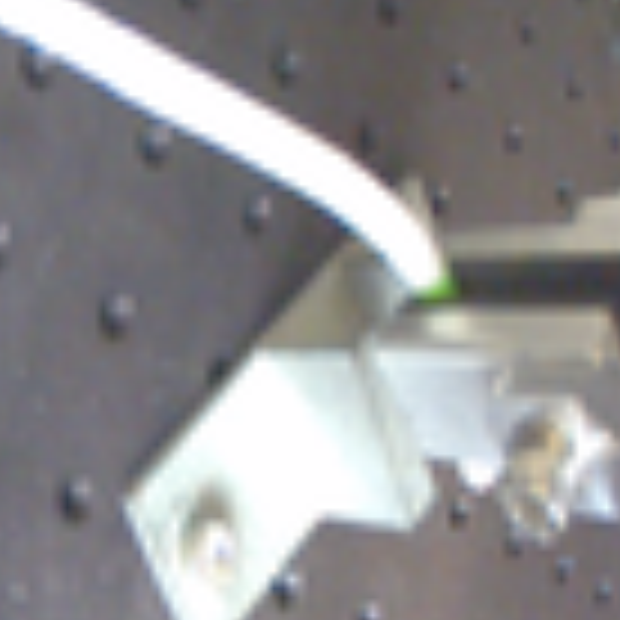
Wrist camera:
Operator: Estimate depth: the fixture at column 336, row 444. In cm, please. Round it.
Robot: About 17cm.
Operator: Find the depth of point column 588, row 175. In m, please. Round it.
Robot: About 0.27m.
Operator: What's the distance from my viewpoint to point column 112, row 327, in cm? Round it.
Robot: About 16cm.
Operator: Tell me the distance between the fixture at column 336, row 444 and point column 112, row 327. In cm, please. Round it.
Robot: About 4cm.
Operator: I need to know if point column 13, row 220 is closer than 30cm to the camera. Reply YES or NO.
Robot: YES.
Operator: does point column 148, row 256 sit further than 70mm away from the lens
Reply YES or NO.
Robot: YES.
